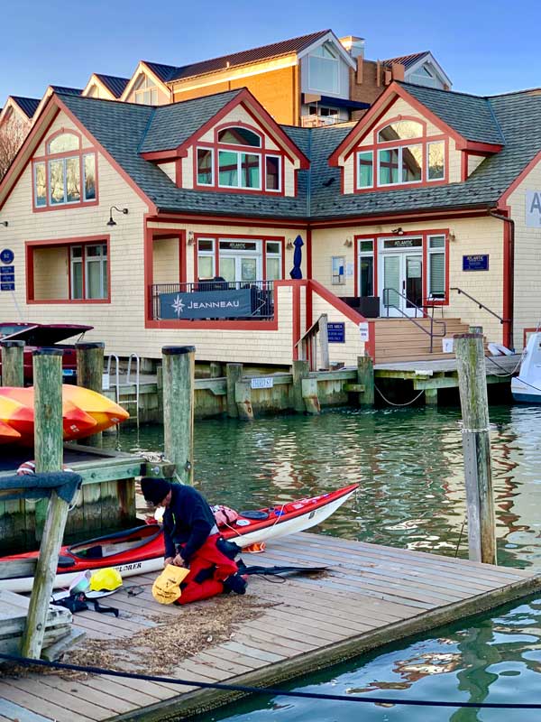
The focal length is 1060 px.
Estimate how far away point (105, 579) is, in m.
8.664
